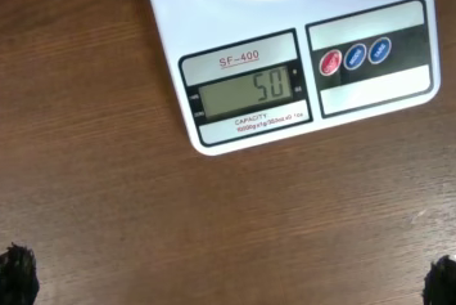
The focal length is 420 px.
how much do we translate the arm in the plane normal to the approach direction to target the red button located at 333,58 Answer: 55 millimetres to the right and 4 millimetres up should do it.
How far must I push the gripper forward so the fingertips line up with the blue button located at 382,46? Answer: It's 164 millimetres.
Which way is the white scale located at 298,26 from the fingertips, left or right, and how far? Answer: Maybe 34 millimetres to the right.
How far forward along the tool axis does the red button located at 333,58 sit relative to the gripper's fingertips? Answer: About 162 millimetres along the axis.
Looking at the image, does the blue button located at 382,46 sit to the right of the end effector? True or false? Answer: true
Does pointing the jaws straight at the blue button located at 382,46 require an upward or a downward shift in the gripper camera image? Answer: Head up to aim at the blue button located at 382,46.
How far does the hand need to go straight ahead to be even with the white scale located at 298,26? Answer: Around 164 millimetres forward.
Report the white scale located at 298,26's offset above or below the gripper's aim line in the end effector's frame. Answer: 22 millimetres up relative to the gripper axis.
